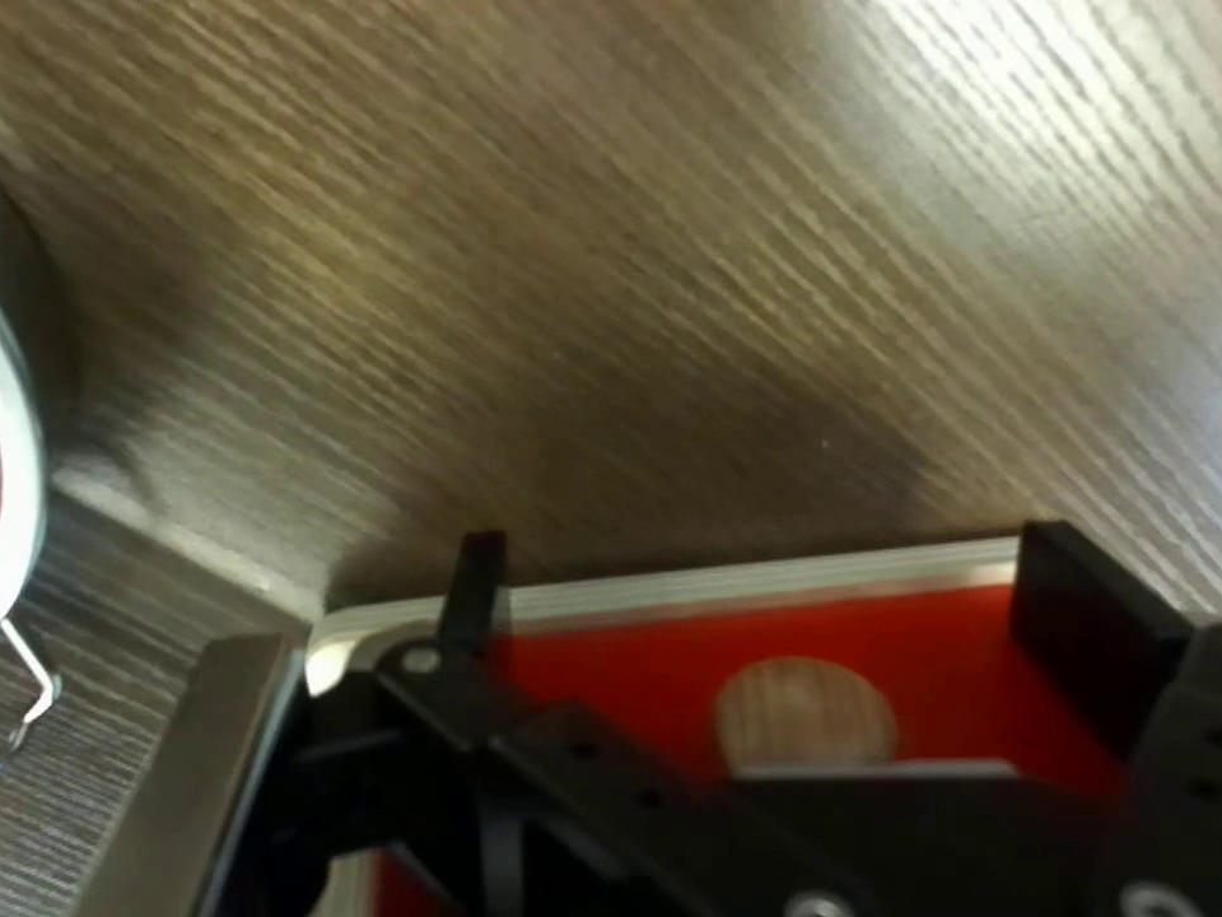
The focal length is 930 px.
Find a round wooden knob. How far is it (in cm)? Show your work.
Position in the image: (805, 712)
Endpoints: (714, 722), (887, 706)
Size in the image = √((887 − 714)² + (722 − 706)²) = 174 px
Physical size ≈ 2.7 cm
Distance = focal length × physical size / size in the image = 930 × 2.7 / 174 = 14.4 cm
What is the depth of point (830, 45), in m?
0.141
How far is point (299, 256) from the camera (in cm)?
14.8
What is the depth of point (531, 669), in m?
0.159
